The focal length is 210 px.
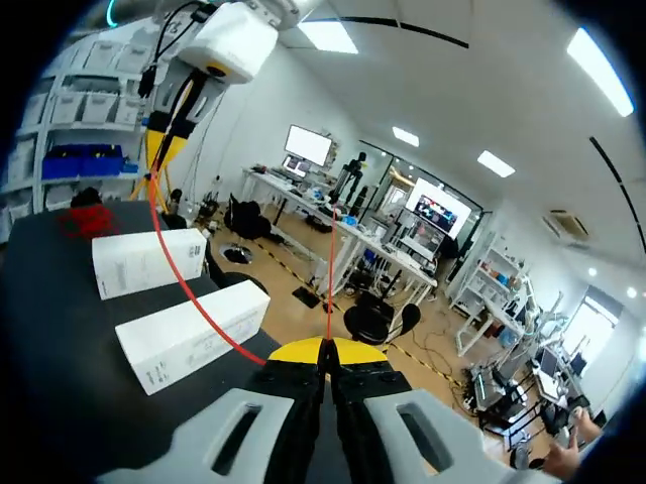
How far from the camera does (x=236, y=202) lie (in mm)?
1697

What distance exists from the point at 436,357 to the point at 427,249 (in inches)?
49.06

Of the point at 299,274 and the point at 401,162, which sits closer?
the point at 299,274

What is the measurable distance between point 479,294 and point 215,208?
4.692 m

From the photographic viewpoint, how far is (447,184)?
472.1 centimetres

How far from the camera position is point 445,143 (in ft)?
10.223

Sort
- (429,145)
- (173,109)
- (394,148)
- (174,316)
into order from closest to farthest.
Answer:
(173,109) < (174,316) < (429,145) < (394,148)

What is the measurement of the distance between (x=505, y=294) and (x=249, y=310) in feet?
16.036

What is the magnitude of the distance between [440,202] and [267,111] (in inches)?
105.85

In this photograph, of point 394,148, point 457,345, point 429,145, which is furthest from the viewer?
point 394,148

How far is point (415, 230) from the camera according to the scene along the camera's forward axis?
6.704ft

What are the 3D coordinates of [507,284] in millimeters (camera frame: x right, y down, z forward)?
(3621, 769, 3133)

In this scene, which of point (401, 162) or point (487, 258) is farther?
point (401, 162)

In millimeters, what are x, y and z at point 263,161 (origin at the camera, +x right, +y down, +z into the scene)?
(-1066, -1407, 3209)

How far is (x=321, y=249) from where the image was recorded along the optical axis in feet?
10.838

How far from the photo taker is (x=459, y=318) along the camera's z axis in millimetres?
3340

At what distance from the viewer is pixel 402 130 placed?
373.5 cm

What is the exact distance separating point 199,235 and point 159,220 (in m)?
0.314

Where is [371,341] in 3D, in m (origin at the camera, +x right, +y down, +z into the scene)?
(0.257, 0.558, 1.154)

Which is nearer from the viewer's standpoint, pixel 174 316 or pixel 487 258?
pixel 174 316

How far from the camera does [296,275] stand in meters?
2.228

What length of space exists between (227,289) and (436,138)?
4.086 m

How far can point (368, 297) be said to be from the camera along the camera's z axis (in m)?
2.405
